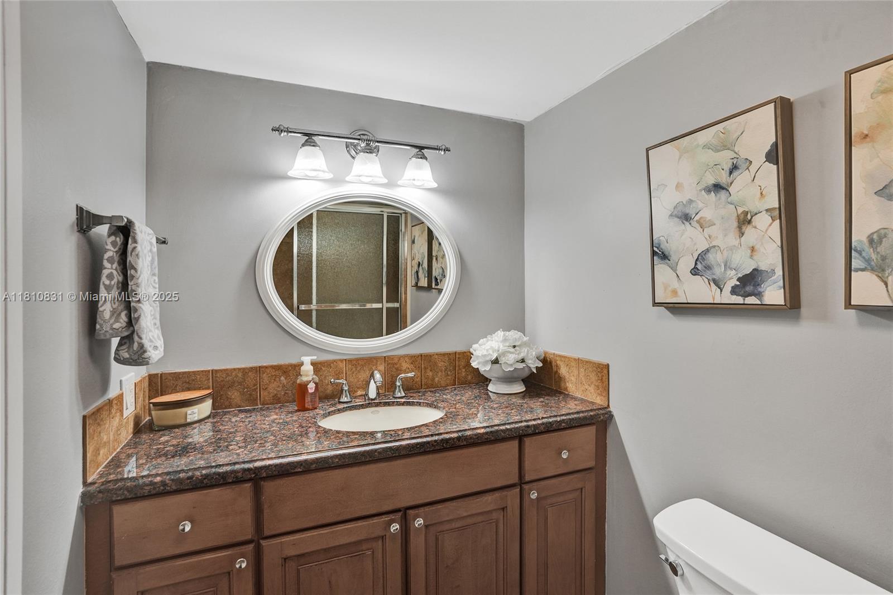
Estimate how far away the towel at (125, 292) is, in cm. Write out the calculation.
Endpoints: (127, 219), (138, 366)
Actual size ≈ 37.1 cm
Size in the image = √((138 - 127)² + (366 - 219)²) = 147 px
Focal length ≈ 400 px
Distance = focal length × actual size / size in the image = 400 × 37.1 / 147 = 101.0 cm
